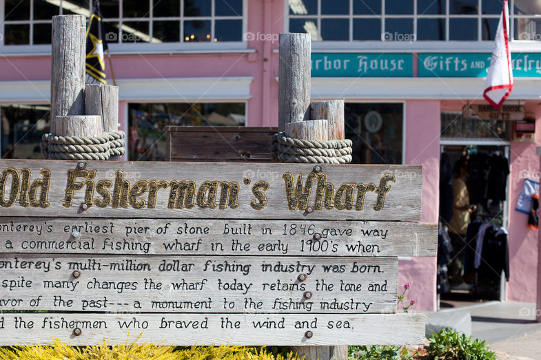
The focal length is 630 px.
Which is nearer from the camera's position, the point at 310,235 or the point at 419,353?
the point at 310,235

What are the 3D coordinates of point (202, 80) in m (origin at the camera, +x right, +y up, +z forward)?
(-0.96, 1.40, 8.88)

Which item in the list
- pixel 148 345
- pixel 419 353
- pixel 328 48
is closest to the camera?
pixel 148 345

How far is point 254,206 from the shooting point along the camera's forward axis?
352 cm

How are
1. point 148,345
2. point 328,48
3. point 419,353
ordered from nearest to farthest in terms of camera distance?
1. point 148,345
2. point 419,353
3. point 328,48

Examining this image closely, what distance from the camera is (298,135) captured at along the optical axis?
3.64m

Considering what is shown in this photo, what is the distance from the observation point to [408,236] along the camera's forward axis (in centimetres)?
357

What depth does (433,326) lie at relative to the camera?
19.4ft

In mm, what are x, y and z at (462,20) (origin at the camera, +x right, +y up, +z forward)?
(2688, 2245, 9044)

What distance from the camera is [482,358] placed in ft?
16.3

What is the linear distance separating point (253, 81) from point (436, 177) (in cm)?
287

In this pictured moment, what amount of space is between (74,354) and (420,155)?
6.49 m

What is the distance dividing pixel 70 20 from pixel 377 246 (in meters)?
2.21

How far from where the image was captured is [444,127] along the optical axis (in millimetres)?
9432

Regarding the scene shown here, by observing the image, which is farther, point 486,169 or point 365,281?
point 486,169

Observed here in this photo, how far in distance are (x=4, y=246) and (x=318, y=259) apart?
1.73m

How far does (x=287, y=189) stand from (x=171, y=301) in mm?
890

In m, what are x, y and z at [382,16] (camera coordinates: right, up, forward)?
(1.57, 2.29, 9.00)

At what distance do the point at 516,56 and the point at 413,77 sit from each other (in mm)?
1395

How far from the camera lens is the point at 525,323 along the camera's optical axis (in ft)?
28.2

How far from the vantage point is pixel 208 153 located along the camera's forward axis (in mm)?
5071

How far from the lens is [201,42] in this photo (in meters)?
9.10

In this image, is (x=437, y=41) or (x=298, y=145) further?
(x=437, y=41)
